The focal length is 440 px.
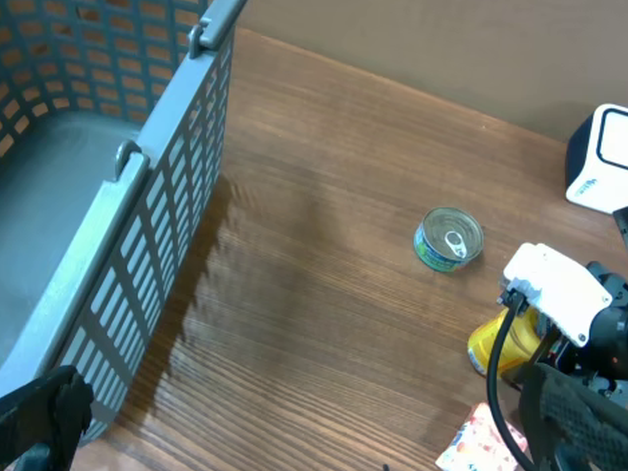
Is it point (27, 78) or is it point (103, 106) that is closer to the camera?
point (27, 78)

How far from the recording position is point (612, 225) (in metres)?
0.598

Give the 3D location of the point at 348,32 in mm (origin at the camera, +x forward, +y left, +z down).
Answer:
(670, -53, -314)

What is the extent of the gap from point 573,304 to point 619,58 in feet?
1.374

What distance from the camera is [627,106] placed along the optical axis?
2.021 feet

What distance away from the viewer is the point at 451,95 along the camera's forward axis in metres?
0.695

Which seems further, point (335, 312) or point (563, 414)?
point (335, 312)

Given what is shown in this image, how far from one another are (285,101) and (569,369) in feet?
1.606

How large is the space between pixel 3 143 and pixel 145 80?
172mm

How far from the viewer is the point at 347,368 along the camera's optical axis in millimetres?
446

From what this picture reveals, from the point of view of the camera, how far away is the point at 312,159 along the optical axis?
586 millimetres

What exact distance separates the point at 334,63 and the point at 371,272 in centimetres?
37.4

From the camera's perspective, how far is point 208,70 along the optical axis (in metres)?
0.252

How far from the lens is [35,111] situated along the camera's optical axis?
49.7 centimetres

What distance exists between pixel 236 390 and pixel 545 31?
59.2cm

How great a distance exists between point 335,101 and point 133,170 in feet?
1.648

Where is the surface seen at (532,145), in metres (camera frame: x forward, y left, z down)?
(0.660, -0.330, -0.137)

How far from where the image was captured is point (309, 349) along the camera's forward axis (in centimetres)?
45.0

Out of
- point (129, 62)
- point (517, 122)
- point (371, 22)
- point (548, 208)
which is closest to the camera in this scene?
point (129, 62)

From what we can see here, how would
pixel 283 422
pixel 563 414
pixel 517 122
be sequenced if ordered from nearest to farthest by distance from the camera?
pixel 563 414
pixel 283 422
pixel 517 122

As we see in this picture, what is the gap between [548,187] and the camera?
0.618 metres

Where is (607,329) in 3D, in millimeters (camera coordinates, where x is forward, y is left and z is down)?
(318, -213, 69)

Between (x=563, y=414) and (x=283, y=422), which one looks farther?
(x=283, y=422)
